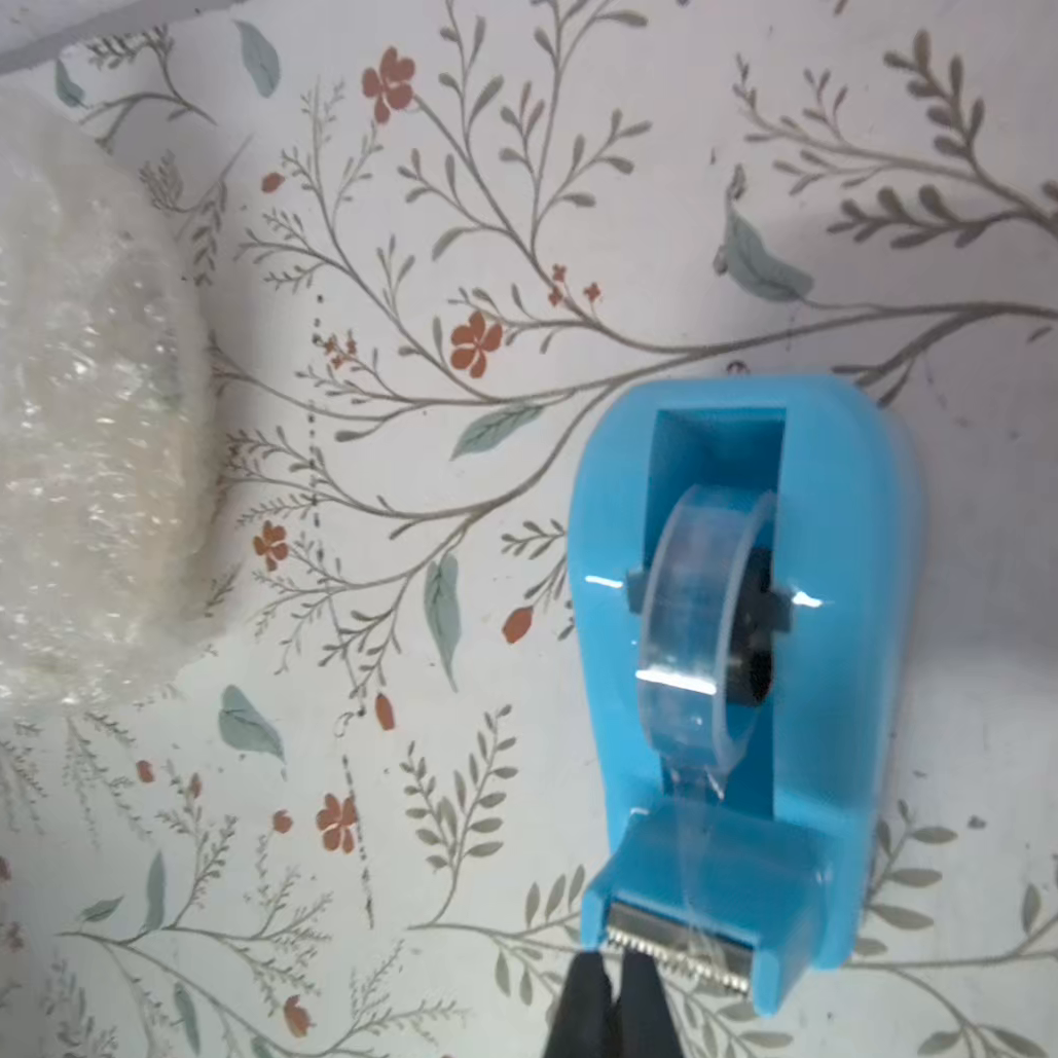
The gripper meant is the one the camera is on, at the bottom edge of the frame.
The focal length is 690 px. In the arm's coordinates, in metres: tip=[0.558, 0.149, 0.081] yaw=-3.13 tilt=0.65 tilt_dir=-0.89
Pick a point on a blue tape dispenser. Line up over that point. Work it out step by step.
Blue tape dispenser: pixel (775, 558)
Where the gripper would land: (671, 938)
Offset right in the picture ≈ 0.019 m
Offset up in the picture ≈ 0.058 m
Picture right, in the arm's axes = (cos(yaw), sin(yaw)) = (cos(-3.13), sin(-3.13)) = (-1.000, -0.012)
Picture up, in the arm's axes = (-sin(yaw), cos(yaw)) = (0.012, -1.000)
Move = offset right * picture right + offset up * picture up = 0.019 * (-1.000, -0.012) + 0.058 * (0.012, -1.000) = (-0.018, -0.058) m
Goal = tip + move = (0.558, 0.149) + (-0.018, -0.058) = (0.540, 0.091) m
Distance to move = sqrt((-0.018)^2 + (-0.058)^2) = 0.061 m
Lined up already (within 0.02 m)? 0.061 >= 0.02, so no
